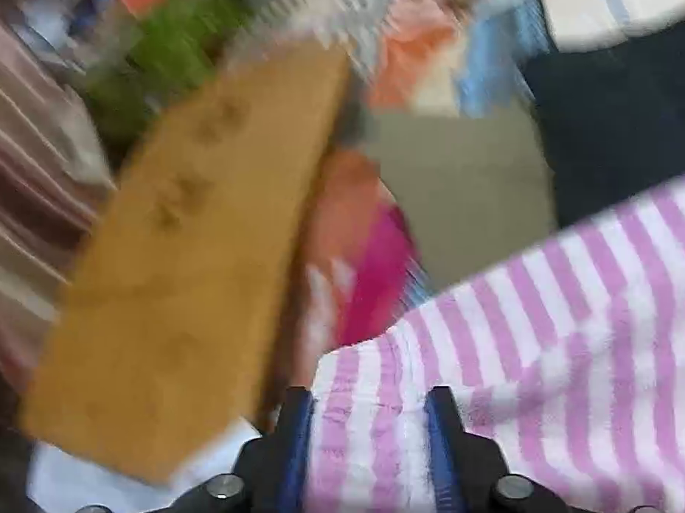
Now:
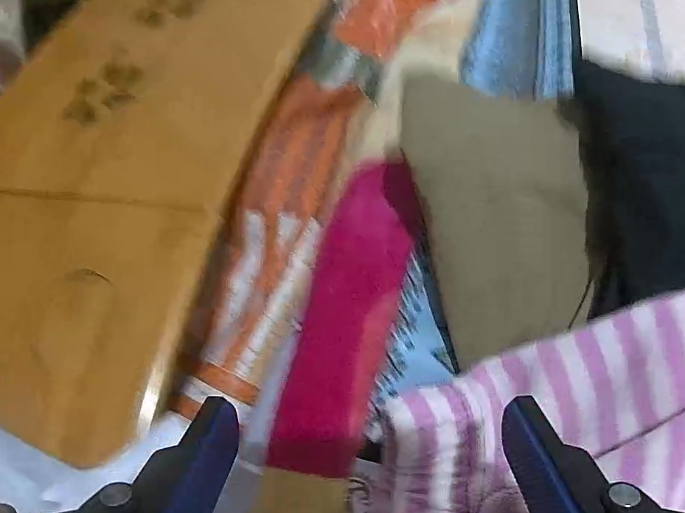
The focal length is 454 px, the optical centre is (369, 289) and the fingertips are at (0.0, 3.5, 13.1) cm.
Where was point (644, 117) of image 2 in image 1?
[584, 84]
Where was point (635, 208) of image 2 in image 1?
[579, 168]
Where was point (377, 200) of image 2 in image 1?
[387, 227]
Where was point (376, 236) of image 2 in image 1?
[382, 252]
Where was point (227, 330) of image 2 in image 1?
[309, 368]
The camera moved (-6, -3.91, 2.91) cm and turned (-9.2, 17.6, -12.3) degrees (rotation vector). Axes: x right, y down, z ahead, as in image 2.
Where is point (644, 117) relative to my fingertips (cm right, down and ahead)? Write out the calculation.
Match in image 1: (584, 84)
Lens distortion: too large to triangulate
Depth by eye ≈ 16.0 cm
Right of the camera ≈ 11.9 cm
Down from the camera ≈ -7.4 cm
From the fingertips = (right, down, depth) - fingertips = (11.9, -7.4, 16.0) - (0.0, 3.5, 13.1) = (11.9, -10.9, 2.9) cm
Between the fingers? no
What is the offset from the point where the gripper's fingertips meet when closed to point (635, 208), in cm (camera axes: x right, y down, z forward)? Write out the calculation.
Match in image 1: (579, 168)
Lens distortion: too large to triangulate
Depth by eye ≈ 14.6 cm
Right of the camera ≈ 9.9 cm
Down from the camera ≈ -3.0 cm
From the fingertips = (right, down, depth) - fingertips = (9.9, -3.0, 14.6) - (0.0, 3.5, 13.1) = (9.9, -6.5, 1.5) cm
Between the fingers? no
